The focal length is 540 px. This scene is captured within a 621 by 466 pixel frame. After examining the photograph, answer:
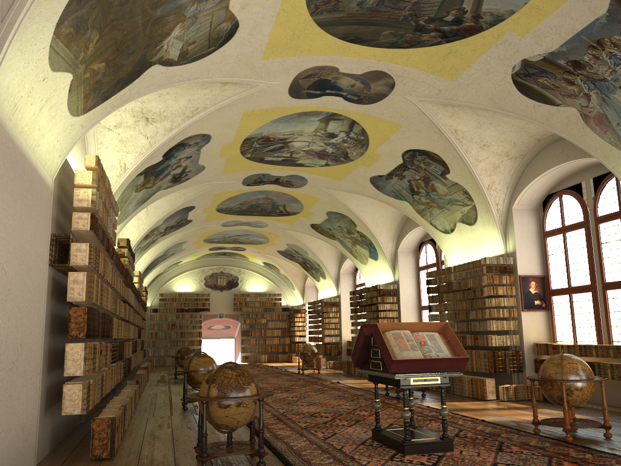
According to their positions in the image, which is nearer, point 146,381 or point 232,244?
point 146,381

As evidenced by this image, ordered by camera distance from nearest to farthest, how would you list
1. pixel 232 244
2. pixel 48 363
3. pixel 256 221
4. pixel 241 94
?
pixel 48 363 → pixel 241 94 → pixel 256 221 → pixel 232 244

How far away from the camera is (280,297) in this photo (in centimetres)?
3928

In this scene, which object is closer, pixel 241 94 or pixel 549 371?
pixel 549 371

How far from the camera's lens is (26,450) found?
6.96 m

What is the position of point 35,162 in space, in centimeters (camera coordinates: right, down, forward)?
(-360, -106, 703)

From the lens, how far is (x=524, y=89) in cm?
1116

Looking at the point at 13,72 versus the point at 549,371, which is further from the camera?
the point at 549,371

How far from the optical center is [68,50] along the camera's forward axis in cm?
643

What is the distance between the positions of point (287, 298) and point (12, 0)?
114ft

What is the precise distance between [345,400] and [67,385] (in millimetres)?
8439

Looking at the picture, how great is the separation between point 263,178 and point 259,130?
4.90 m

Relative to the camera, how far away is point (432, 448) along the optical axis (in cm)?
802

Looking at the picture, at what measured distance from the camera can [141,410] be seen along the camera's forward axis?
13.8 m

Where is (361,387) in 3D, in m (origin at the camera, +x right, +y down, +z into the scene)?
(1.77, 4.95, 18.54)

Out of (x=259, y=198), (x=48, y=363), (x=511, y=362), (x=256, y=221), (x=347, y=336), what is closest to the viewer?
(x=48, y=363)

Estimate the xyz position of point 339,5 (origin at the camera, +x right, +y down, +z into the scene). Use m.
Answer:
(0.50, -4.13, 9.31)

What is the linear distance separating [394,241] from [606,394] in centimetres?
1102

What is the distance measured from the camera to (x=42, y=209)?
7467 mm

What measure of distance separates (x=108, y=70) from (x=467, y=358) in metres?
6.78

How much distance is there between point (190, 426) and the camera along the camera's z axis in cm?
1106

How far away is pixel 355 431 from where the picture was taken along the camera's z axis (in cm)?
996

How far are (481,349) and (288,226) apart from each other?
44.2ft
